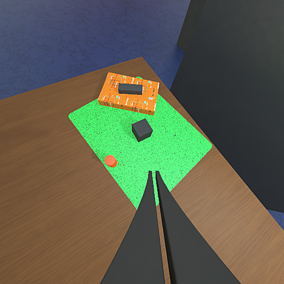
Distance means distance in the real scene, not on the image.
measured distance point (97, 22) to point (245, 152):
250.6 centimeters
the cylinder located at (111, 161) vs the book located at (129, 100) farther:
The book
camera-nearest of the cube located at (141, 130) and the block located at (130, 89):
The cube
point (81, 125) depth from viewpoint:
35.9 centimeters
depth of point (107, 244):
26.1 centimeters
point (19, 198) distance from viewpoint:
27.7 centimeters
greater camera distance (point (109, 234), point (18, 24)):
Point (18, 24)
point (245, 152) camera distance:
59.8 centimeters
